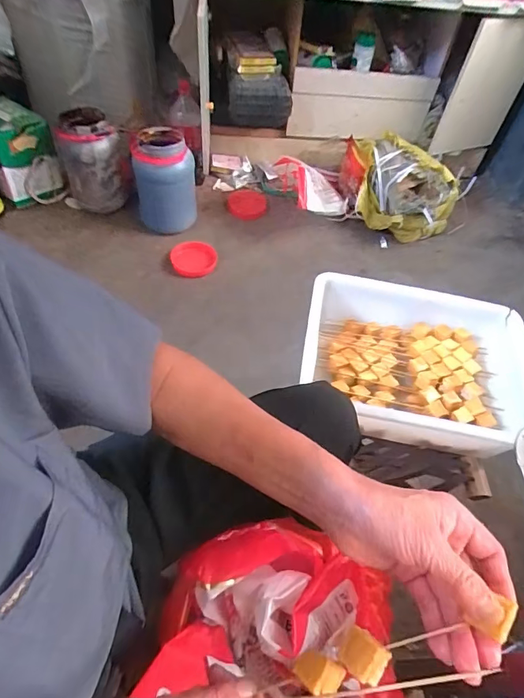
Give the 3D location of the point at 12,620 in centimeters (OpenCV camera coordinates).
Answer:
(-15.3, 16.7, 25.7)

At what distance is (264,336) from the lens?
106.5 cm

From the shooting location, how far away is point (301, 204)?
1183mm

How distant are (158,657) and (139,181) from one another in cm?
111.3

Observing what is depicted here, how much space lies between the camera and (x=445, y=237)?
4.524 ft

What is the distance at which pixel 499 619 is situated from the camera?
27.0cm

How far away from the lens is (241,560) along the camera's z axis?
0.503 metres

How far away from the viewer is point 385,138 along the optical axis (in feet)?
4.534

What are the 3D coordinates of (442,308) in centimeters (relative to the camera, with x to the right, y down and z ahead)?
(32.2, -7.1, 74.7)

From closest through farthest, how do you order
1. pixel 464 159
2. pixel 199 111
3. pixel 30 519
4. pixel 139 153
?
1. pixel 30 519
2. pixel 139 153
3. pixel 199 111
4. pixel 464 159

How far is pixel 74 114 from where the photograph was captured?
1102mm

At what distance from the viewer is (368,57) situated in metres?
1.270

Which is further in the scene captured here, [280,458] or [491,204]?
[491,204]

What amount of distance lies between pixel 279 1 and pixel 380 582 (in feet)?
4.558

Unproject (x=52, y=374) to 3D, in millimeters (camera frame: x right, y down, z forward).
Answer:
(-139, 17, 279)

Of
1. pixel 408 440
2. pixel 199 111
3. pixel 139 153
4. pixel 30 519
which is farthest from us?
pixel 199 111

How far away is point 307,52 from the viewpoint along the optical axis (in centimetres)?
136.8

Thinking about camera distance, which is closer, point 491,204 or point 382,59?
point 382,59

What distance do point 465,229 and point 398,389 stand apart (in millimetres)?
963

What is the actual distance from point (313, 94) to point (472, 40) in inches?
17.59

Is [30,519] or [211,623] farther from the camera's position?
[211,623]

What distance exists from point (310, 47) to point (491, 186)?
79.3cm

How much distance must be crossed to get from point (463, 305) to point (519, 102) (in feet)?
3.774
